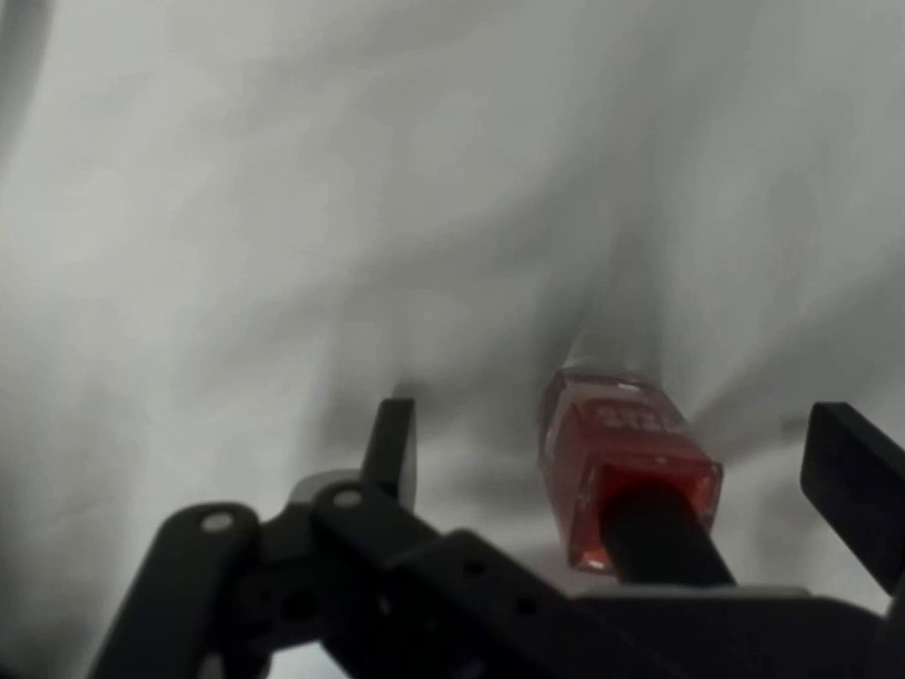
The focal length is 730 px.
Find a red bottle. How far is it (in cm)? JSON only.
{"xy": [615, 443], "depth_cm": 14.2}
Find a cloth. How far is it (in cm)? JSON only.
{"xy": [238, 191], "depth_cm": 16.7}
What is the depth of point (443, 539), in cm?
9.7
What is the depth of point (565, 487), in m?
0.15
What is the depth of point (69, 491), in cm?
18.3
